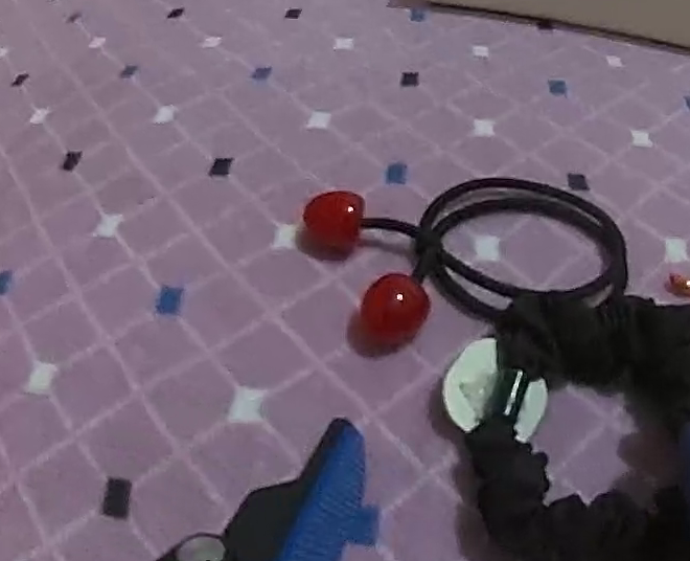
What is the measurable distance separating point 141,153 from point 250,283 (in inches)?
2.68

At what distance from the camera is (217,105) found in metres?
0.21

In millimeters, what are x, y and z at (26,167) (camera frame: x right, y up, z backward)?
(-109, 35, -196)

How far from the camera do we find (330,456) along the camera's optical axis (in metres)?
0.10

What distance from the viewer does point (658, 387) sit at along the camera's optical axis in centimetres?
12.5

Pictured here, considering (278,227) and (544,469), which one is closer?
(544,469)

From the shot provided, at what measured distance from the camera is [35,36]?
0.846 ft

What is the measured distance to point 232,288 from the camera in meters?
0.16

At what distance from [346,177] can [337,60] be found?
0.07 metres

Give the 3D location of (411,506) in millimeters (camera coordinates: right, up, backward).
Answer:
(12, -45, -125)

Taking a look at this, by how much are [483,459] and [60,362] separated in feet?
0.34

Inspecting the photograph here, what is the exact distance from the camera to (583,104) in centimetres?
20.5

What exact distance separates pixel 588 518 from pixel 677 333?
1.87 inches

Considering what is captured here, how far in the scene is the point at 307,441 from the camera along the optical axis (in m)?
0.14

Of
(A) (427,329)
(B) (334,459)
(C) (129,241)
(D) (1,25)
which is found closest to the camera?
(B) (334,459)

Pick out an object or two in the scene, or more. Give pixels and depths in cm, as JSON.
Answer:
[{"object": "black scrunchie", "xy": [600, 429], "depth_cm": 13.1}]

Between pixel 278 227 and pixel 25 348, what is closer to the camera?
pixel 25 348

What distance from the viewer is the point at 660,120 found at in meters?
0.20
